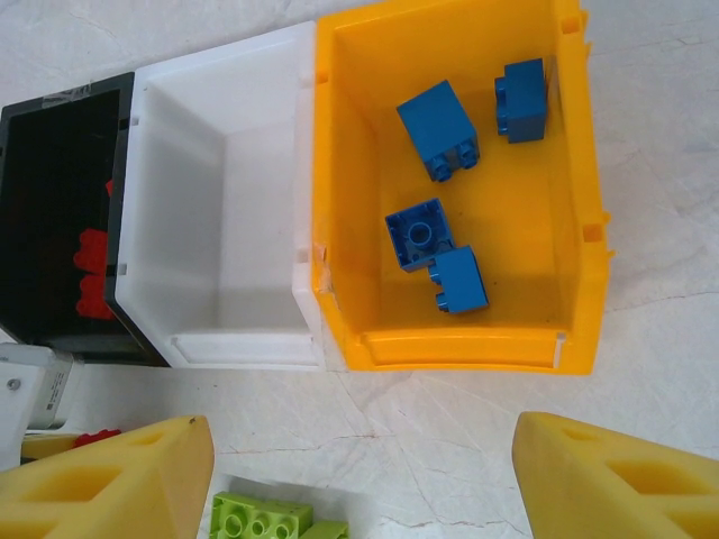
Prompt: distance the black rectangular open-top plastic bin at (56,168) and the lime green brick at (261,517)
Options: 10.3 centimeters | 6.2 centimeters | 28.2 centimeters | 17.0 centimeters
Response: 28.2 centimeters

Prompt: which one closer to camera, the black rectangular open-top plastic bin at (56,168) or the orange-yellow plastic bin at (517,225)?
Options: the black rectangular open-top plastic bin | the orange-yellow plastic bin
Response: the orange-yellow plastic bin

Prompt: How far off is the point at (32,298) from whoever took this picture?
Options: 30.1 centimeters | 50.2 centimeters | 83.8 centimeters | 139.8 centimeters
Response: 30.1 centimeters

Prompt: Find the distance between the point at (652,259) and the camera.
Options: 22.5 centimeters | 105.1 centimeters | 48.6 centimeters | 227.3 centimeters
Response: 22.5 centimeters

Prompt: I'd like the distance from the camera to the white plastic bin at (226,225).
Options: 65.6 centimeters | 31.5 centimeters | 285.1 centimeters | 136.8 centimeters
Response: 31.5 centimeters

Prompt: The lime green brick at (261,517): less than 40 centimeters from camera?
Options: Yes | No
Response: Yes

